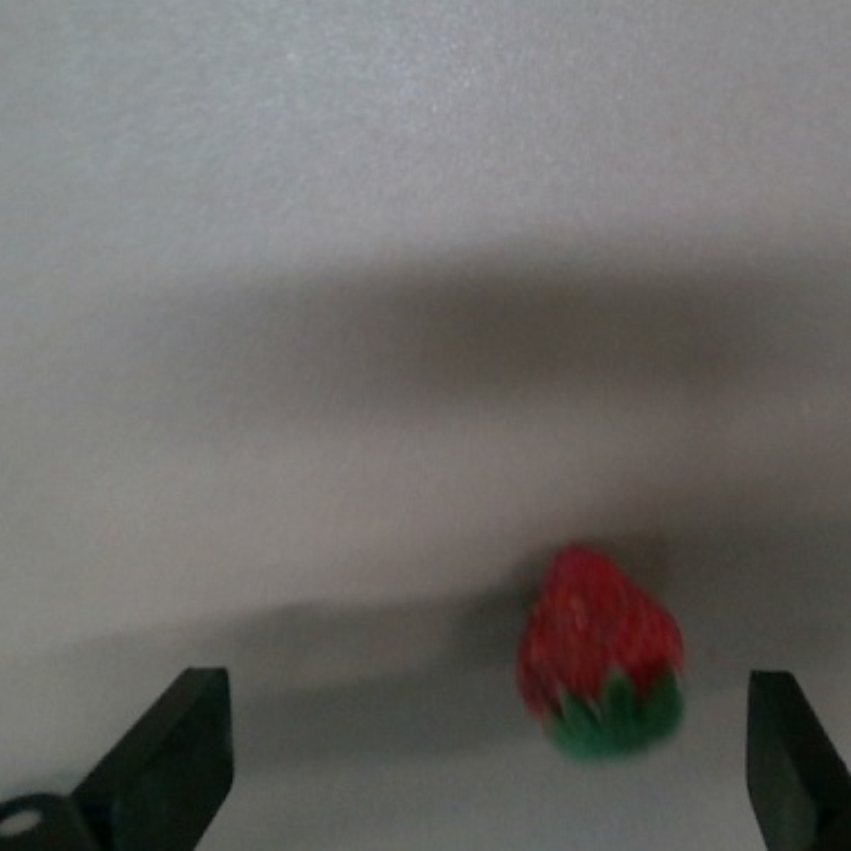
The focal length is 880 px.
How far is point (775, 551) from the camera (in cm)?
18.2
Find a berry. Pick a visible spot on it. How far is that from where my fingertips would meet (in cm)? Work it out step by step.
Where the fingertips would meet: pixel (491, 690), depth ≈ 16.4 cm
Berry: pixel (599, 653), depth ≈ 16.1 cm
Forward = object depth − fingertip depth = 16.1 − 16.4 = -0.3 cm
Right of the fingertips ≈ 2.0 cm
Down from the fingertips ≈ -0.8 cm
Straight-line distance = √(forward² + right² + down²) = √((-0.3)² + 2.0² + (-0.8)²) = 2.2 cm
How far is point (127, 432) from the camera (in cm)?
16.8
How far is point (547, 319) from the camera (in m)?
0.169
